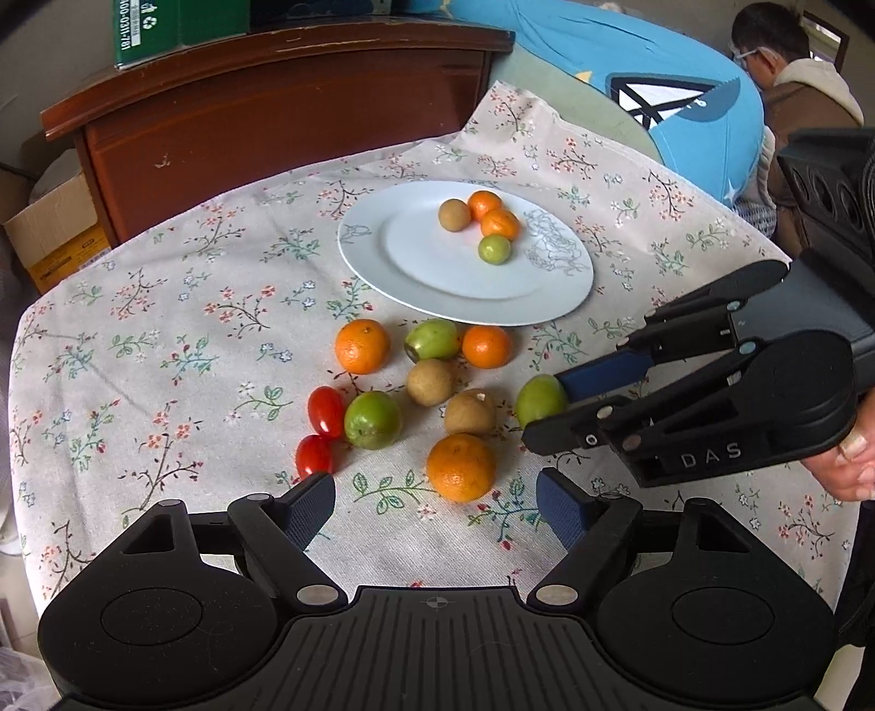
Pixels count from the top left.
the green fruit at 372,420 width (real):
29 millimeters
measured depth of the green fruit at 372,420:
195 millimeters
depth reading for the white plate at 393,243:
308 millimeters
